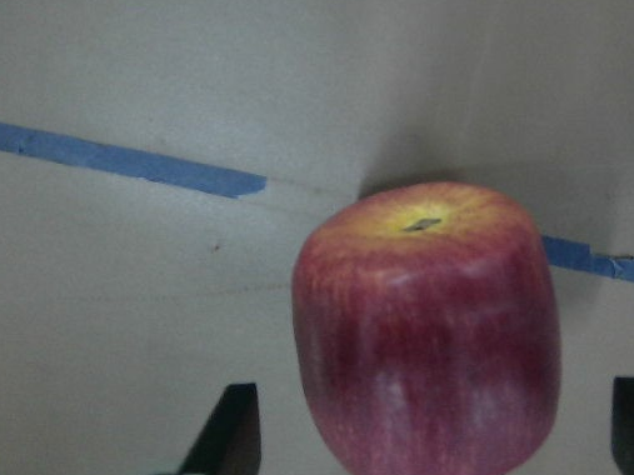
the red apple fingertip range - 4.3 centimetres
